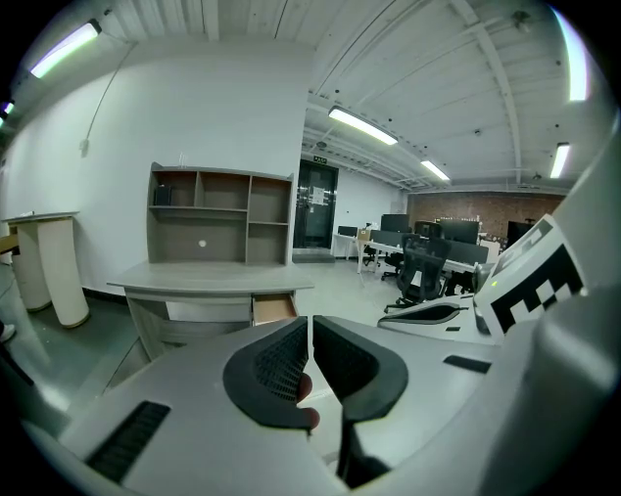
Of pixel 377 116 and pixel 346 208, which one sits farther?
pixel 346 208

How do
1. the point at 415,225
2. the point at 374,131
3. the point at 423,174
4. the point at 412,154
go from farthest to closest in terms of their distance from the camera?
the point at 423,174, the point at 412,154, the point at 374,131, the point at 415,225

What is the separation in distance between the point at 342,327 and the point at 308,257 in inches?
141.18

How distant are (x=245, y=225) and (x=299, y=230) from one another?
302.8cm

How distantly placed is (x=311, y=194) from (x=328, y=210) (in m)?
0.670

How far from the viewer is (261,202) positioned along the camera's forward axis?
919 mm

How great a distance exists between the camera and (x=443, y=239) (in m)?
1.115

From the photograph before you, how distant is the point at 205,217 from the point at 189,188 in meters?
0.210

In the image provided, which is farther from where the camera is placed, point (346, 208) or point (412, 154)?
point (346, 208)

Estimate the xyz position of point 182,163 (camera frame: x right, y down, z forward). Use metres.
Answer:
(-0.807, -0.532, 0.685)

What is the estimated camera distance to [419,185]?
428.7 centimetres

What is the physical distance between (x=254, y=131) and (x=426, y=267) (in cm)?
191.5

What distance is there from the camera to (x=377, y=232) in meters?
2.672

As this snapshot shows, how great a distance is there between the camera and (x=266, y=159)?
888 mm

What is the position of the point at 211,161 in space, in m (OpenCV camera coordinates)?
(-0.629, -0.546, 0.755)

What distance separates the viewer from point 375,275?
121.45 inches

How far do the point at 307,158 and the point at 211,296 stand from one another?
146.40 inches

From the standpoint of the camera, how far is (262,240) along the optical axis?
3.201 ft

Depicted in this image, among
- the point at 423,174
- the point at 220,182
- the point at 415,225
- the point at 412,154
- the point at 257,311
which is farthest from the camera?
the point at 423,174

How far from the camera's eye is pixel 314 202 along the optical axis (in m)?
3.927

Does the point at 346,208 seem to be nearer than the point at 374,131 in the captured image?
No

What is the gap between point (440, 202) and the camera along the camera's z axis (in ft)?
12.753

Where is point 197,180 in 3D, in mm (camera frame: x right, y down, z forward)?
(-613, -366, 647)
